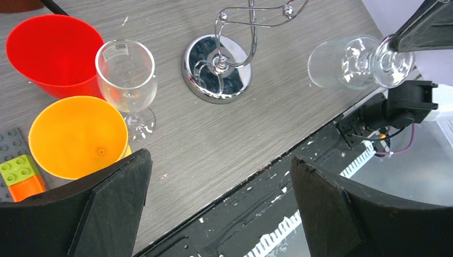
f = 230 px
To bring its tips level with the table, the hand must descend 275 mm.
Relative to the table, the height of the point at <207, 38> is 19 mm.
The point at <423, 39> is 290 mm above the table.
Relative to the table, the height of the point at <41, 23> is 160 mm.
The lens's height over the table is 417 mm.
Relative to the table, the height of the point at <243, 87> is 17 mm.
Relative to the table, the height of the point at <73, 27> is 155 mm.
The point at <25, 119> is 0 mm above the table.
